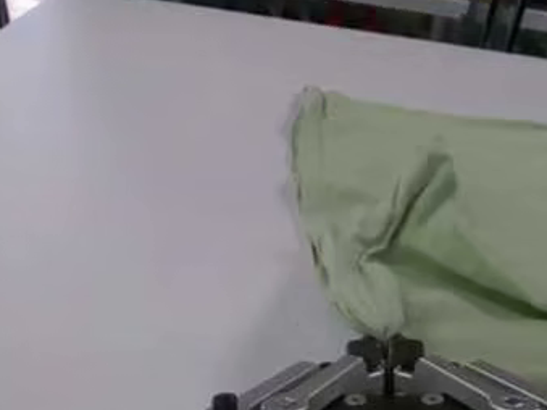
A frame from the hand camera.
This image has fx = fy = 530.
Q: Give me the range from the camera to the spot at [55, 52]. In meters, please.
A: 0.501 meters
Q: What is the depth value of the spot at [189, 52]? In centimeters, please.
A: 53.2 centimeters
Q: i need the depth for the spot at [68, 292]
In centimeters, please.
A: 27.9 centimeters
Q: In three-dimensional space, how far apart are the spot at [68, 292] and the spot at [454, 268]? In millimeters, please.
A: 202 millimeters
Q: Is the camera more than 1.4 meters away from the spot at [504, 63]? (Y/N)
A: N
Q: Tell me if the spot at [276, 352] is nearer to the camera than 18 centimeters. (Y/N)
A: N
